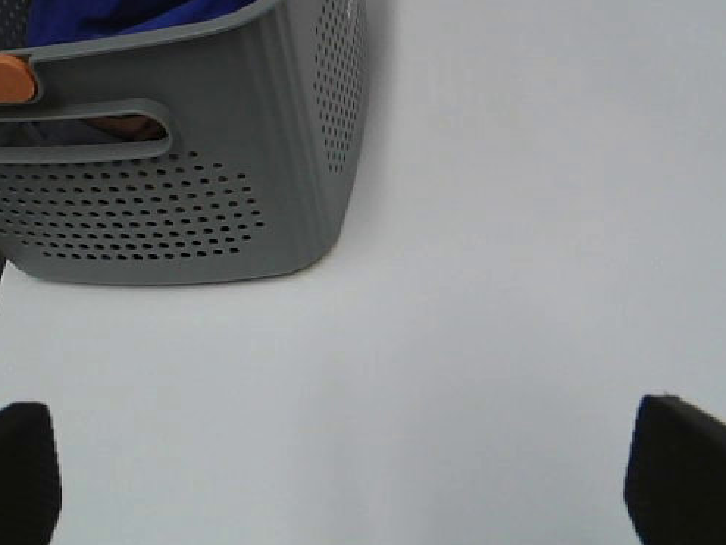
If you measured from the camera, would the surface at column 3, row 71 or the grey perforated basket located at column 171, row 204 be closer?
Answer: The surface at column 3, row 71
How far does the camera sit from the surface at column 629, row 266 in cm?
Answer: Roughly 44.2cm
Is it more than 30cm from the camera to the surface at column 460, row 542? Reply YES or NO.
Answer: YES
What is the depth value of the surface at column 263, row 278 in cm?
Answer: Roughly 47.0cm
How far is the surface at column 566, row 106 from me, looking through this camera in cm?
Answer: Roughly 53.5cm
